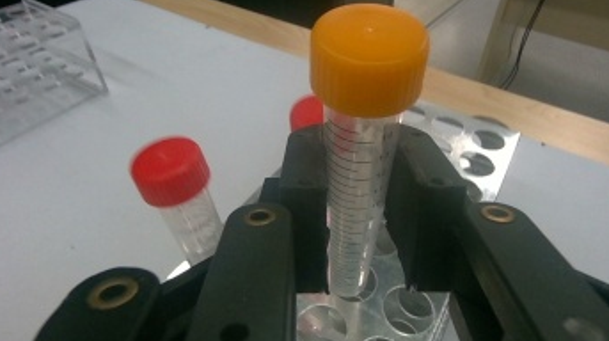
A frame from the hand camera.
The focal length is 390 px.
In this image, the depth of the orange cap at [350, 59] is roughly 0.063 m.
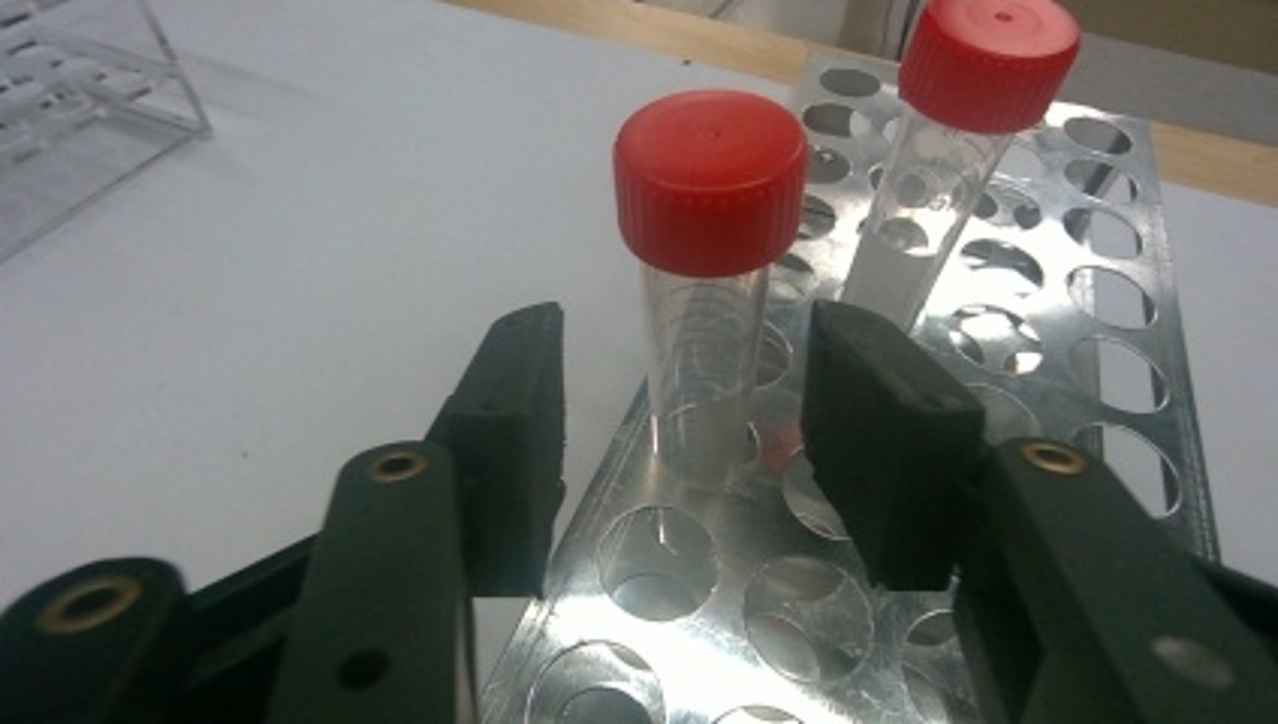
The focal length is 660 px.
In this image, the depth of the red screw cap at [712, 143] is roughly 0.067 m.
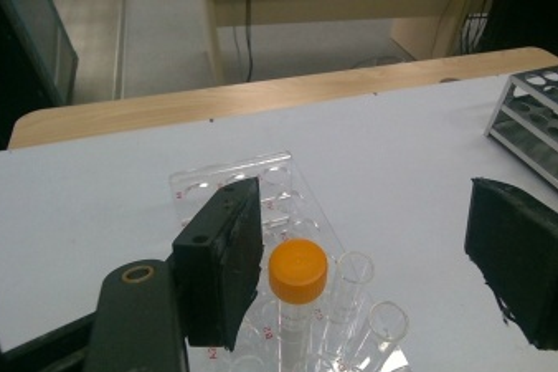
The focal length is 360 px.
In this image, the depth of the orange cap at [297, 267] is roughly 0.123 m.
